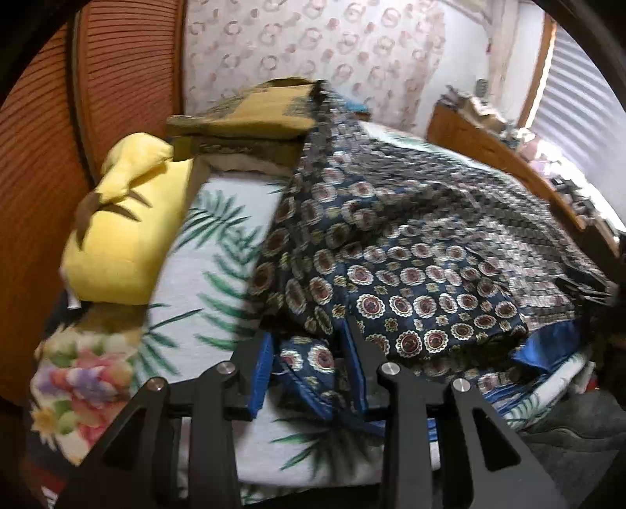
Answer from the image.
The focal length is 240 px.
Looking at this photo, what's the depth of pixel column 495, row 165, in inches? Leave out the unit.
47.0
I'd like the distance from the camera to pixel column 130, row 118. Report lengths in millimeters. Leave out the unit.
542
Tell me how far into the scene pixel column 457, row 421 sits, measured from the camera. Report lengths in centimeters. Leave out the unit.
4.8
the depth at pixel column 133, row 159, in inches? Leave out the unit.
12.3
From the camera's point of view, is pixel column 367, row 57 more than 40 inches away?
yes
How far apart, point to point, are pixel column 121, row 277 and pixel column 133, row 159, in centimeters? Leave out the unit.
21.5
